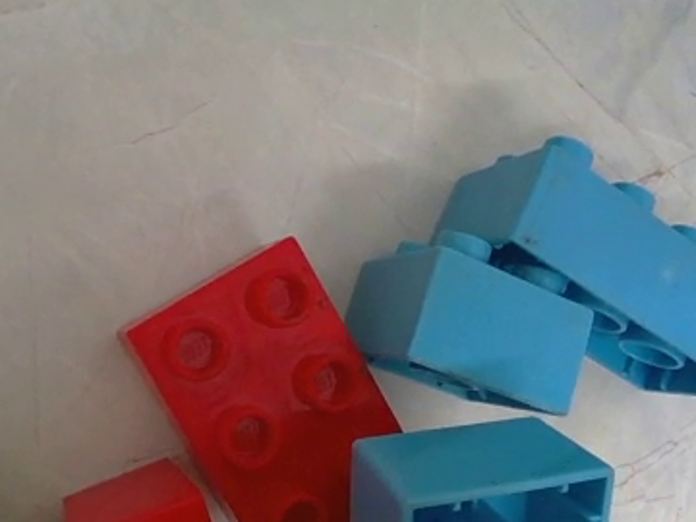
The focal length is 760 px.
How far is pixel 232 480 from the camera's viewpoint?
117mm

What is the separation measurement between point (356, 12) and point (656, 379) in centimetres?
10.1

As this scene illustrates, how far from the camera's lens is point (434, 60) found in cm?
16.0

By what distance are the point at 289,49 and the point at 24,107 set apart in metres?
0.050

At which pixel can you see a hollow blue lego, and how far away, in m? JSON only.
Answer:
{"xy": [484, 468], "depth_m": 0.100}

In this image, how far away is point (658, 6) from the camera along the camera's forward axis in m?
0.185

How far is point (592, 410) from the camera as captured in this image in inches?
6.63

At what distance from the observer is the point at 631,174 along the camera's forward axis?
17.8 centimetres

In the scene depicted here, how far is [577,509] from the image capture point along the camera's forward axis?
4.13 inches

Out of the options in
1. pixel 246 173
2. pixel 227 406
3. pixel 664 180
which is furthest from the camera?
pixel 664 180

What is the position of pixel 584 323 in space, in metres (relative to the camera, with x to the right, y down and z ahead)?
(0.040, 0.011, 0.130)

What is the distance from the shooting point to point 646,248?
137 millimetres

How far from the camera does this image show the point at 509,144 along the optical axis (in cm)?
16.6

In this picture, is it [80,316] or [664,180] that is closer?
[80,316]

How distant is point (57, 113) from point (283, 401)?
6.3 centimetres

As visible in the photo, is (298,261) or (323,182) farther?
(323,182)

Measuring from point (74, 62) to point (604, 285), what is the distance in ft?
0.329

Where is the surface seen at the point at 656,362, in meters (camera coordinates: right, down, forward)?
(0.064, 0.021, 0.158)
